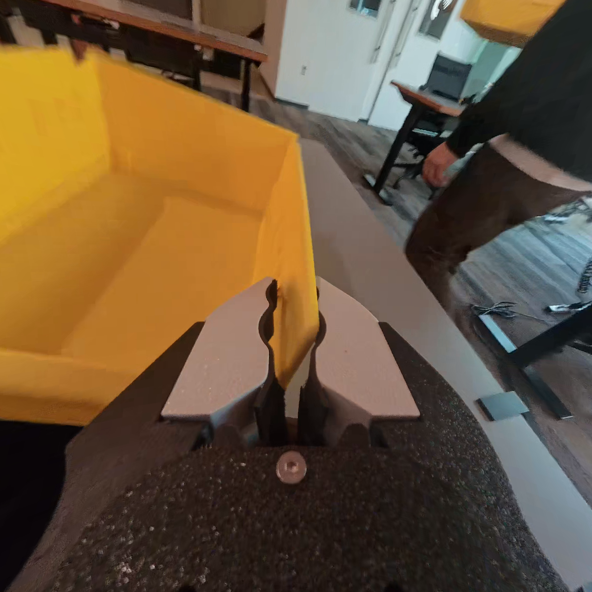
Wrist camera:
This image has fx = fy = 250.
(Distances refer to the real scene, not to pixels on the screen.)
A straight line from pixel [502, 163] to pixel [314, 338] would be 0.75 metres long.
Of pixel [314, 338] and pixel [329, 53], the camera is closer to pixel [314, 338].
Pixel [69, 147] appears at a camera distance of 0.22 metres.
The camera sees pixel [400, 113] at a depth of 4.32 metres.
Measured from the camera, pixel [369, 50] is 3.64 metres away.
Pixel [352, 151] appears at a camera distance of 3.07 metres.
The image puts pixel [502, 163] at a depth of 0.58 metres.
